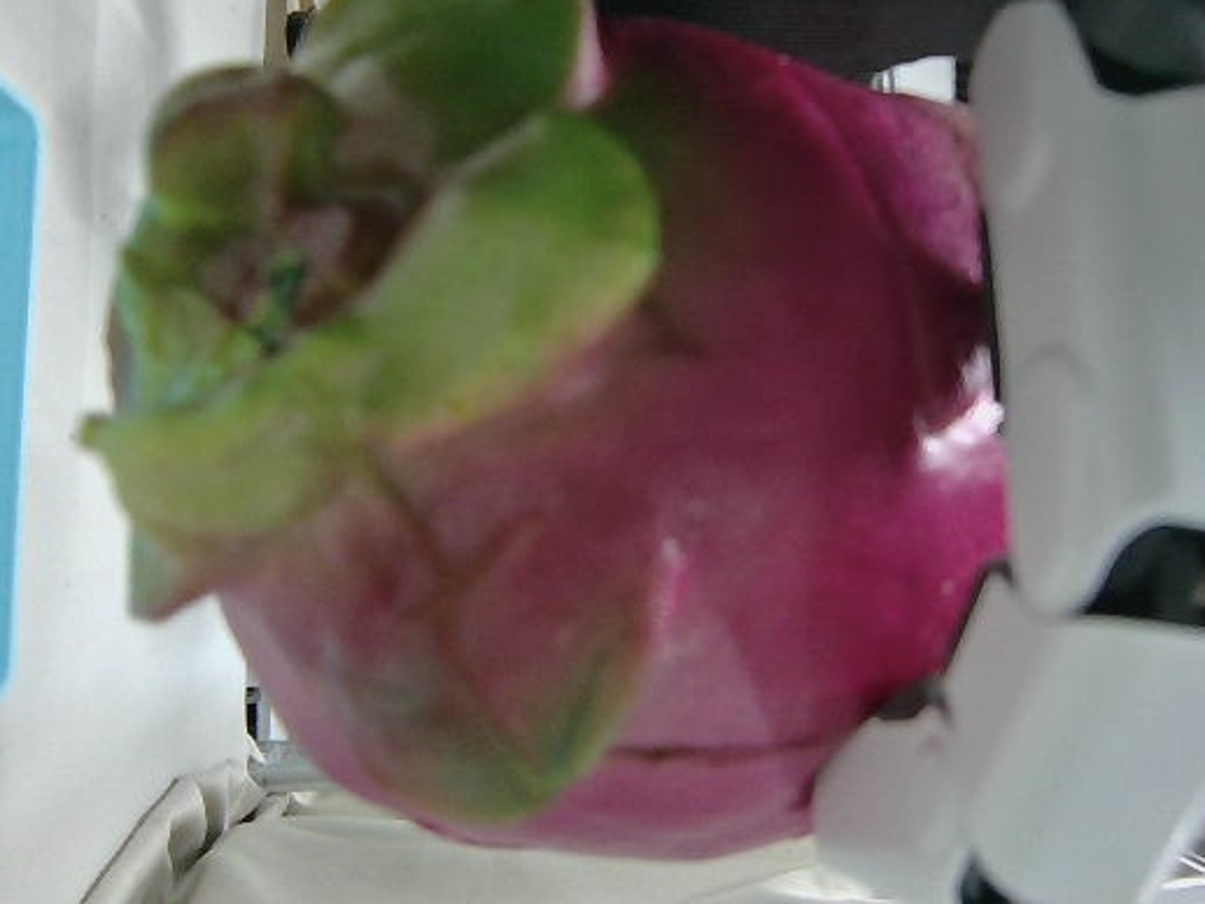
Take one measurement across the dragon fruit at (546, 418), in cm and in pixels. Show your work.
Actual size ≈ 7.2 cm
Endpoints: (397, 810), (696, 29)
Apparent size = √((696 - 397)² + (810 - 29)²) = 836 px
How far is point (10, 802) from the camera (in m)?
0.628
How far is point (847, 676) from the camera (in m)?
0.093
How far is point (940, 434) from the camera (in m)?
0.094
